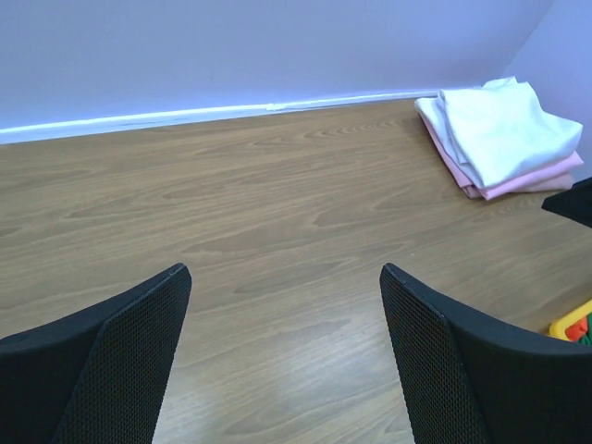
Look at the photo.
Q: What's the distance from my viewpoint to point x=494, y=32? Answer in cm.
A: The camera sees point x=494, y=32 at a depth of 72.4 cm.
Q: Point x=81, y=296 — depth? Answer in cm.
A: Point x=81, y=296 has a depth from the camera of 42.0 cm.
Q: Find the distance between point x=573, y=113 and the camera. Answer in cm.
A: Relative to the camera, point x=573, y=113 sits at a depth of 71.5 cm.
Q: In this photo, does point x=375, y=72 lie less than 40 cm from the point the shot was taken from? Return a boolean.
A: false
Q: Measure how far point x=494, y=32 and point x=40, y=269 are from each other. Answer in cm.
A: The Euclidean distance from point x=494, y=32 to point x=40, y=269 measures 88.3 cm.
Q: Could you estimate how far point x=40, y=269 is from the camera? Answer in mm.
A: Relative to the camera, point x=40, y=269 sits at a depth of 426 mm.
